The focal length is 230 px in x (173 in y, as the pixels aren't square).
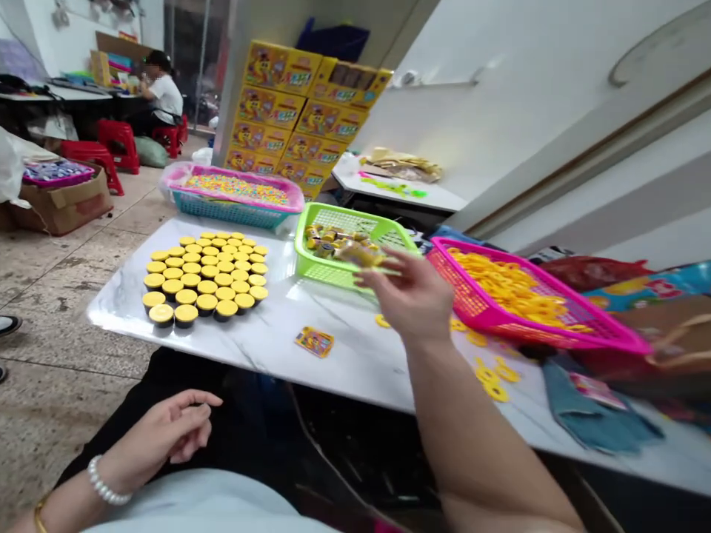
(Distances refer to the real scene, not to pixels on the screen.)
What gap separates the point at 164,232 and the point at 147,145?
2613 millimetres

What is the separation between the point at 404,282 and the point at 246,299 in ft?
0.689

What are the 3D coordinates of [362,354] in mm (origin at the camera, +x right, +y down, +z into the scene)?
(9, 183, 417)

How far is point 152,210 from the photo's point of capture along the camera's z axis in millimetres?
1268

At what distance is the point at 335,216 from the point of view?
76.2 cm

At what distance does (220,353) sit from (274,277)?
0.729 ft

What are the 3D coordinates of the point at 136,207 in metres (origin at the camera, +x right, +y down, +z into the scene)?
(-1.527, -0.618, 1.255)

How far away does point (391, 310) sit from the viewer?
1.004 ft

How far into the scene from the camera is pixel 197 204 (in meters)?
0.466

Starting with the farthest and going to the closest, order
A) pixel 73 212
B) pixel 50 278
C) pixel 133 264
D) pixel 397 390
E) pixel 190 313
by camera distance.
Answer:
pixel 73 212 > pixel 50 278 > pixel 397 390 > pixel 133 264 > pixel 190 313

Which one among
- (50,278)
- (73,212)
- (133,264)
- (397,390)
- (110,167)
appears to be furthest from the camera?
(110,167)

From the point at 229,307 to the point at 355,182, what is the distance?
1.283 metres

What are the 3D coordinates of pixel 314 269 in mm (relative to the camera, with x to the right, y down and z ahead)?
(-73, 8, 484)

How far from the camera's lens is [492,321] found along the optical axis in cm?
61.3

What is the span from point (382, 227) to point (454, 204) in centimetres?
111.3

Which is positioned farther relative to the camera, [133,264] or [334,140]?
[334,140]

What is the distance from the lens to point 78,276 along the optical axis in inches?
27.43

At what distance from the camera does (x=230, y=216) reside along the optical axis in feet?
1.732

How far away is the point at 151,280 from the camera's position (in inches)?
10.24

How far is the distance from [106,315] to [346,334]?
0.383 metres

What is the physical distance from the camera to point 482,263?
0.850 m

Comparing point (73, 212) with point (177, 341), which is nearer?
point (177, 341)

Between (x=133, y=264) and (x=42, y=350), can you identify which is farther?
(x=42, y=350)
